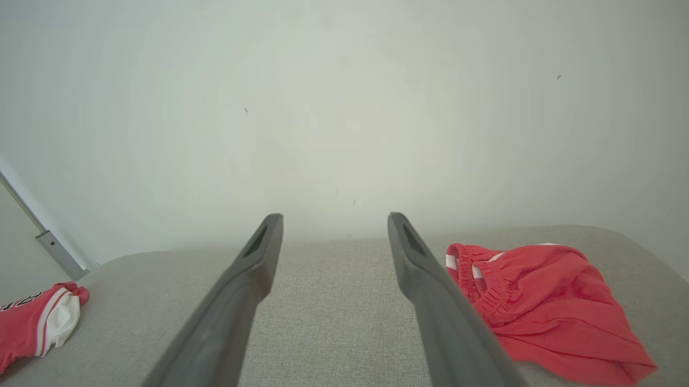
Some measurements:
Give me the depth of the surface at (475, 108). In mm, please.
451mm.
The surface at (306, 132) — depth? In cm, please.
53.2cm.
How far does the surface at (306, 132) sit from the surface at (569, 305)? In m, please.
0.467m.
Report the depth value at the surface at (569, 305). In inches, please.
9.2in.
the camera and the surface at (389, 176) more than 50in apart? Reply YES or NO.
NO.
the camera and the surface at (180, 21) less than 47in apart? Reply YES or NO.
YES.
